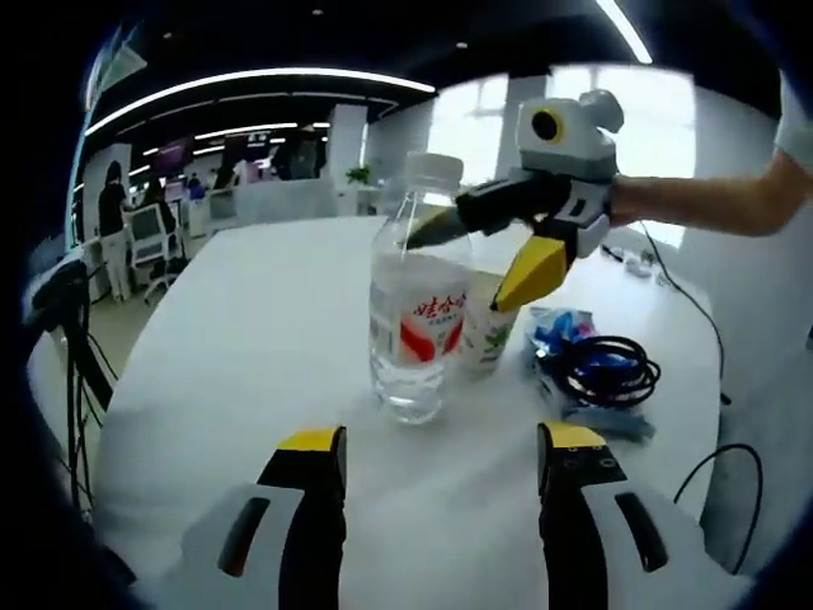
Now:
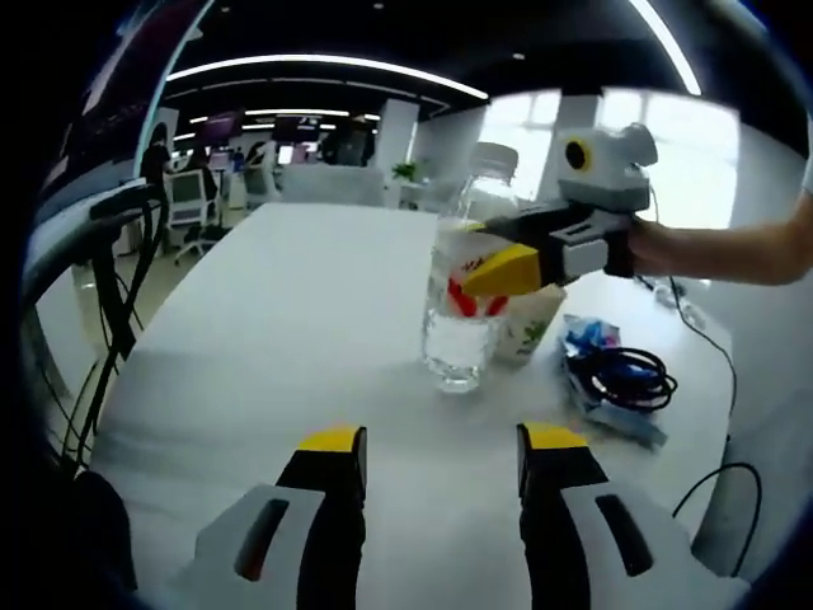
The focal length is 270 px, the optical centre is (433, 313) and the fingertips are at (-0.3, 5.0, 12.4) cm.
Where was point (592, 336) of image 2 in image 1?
[563, 329]
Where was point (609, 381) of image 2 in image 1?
[585, 378]
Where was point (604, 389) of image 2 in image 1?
[582, 388]
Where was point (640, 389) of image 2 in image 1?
[621, 381]
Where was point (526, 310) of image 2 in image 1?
[484, 318]
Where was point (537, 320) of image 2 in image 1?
[499, 326]
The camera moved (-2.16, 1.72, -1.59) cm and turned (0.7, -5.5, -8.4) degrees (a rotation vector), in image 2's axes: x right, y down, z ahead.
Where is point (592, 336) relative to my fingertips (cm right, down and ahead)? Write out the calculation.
In image 1: (563, 329)
Lens distortion: large, but it has little effect on this depth
Without the rotation = (563, 329) rotated by (-0.7, 5.5, 8.4) degrees = (592, 355)
Shift in y = 355 - 336 = 19 px
Pixels from centre = 355 - 313 = 42 px
Depth = (focal length × move down - pixels from centre × move ahead) / shift = (270 × 1.72 - 42 × (-1.59)) / 19 = (464.4 - (-66.78)) / 19 = 531.18 / 19 = 28.0 cm
Right of the camera ≈ 19.0 cm
Down from the camera ≈ 2.6 cm
From the fingertips = (right, down, depth) - fingertips = (19.0, 2.6, 28.0) - (-0.3, 5.0, 12.4) = (19.3, -2.4, 15.6) cm
Would the fingertips close on that exact spot? no
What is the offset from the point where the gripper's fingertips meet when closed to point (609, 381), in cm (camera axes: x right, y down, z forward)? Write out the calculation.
In image 1: (585, 378)
Lens distortion: large, but it has little effect on this depth
Without the rotation = (585, 378) rotated by (-0.7, 5.5, 8.4) degrees = (609, 410)
Shift in y = 410 - 381 = 29 px
Pixels from centre = 410 - 313 = 97 px
Depth = (focal length × move down - pixels from centre × move ahead) / shift = (270 × 1.72 - 97 × (-1.59)) / 29 = (464.4 - (-154.23)) / 29 = 618.63 / 29 = 21.3 cm
Right of the camera ≈ 16.9 cm
Down from the camera ≈ 6.5 cm
From the fingertips = (right, down, depth) - fingertips = (16.9, 6.5, 21.3) - (-0.3, 5.0, 12.4) = (17.2, 1.5, 8.9) cm
Would the fingertips close on that exact spot? no
